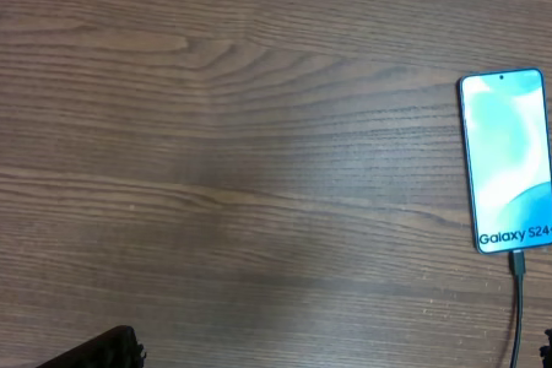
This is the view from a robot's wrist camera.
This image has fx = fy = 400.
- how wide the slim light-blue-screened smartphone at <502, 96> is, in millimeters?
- 73 mm or so.
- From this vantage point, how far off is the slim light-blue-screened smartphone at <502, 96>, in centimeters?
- About 34.4 cm.
